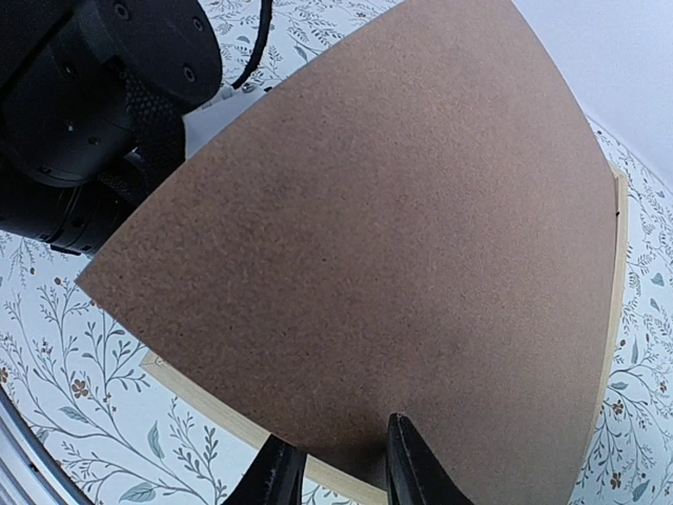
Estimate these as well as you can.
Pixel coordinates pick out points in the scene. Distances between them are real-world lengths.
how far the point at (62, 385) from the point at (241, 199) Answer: Approximately 26.9 centimetres.
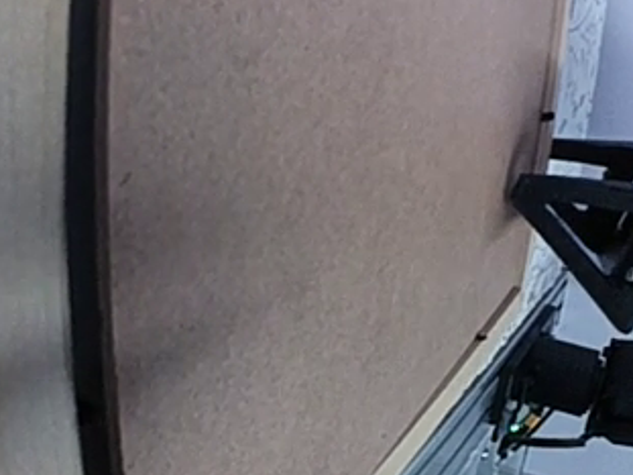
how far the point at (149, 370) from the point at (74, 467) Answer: Approximately 2.3 centimetres.
